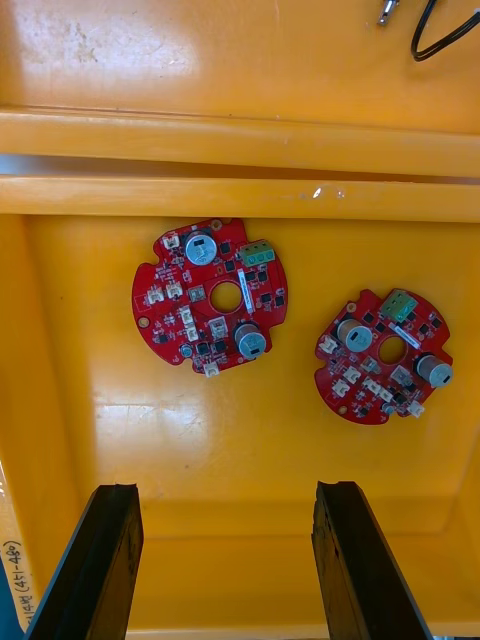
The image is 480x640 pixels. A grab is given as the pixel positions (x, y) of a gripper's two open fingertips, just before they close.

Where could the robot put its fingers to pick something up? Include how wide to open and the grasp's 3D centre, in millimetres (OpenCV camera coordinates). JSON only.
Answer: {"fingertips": [[335, 420], [448, 343]], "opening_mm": 89, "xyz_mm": [106, 48, 260]}

